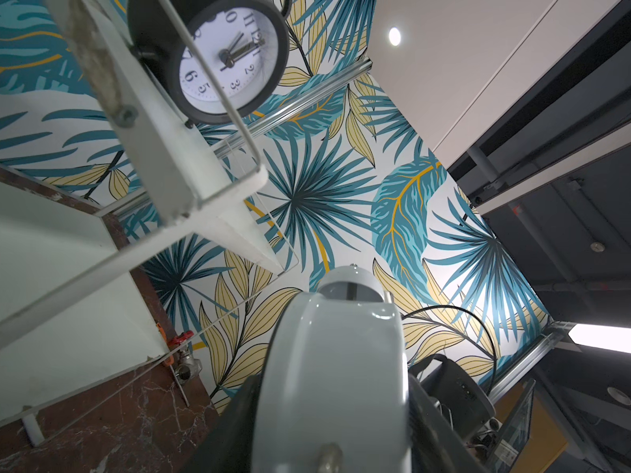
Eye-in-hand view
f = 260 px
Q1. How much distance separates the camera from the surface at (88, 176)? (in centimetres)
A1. 68

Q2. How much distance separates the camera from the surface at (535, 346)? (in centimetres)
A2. 75

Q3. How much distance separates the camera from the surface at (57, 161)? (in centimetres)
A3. 60

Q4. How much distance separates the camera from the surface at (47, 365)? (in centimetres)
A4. 21

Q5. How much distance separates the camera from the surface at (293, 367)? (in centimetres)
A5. 8

